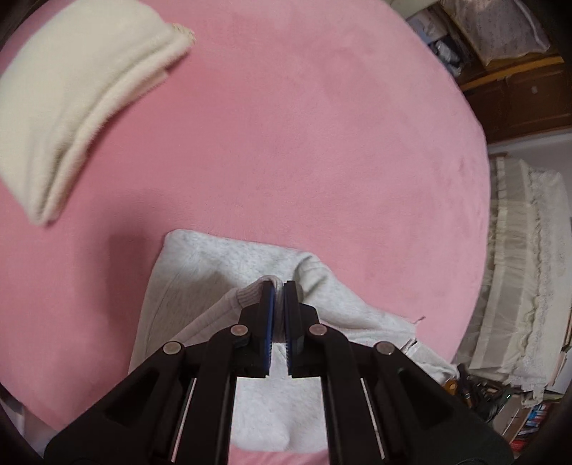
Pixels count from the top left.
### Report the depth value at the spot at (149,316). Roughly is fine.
21 centimeters

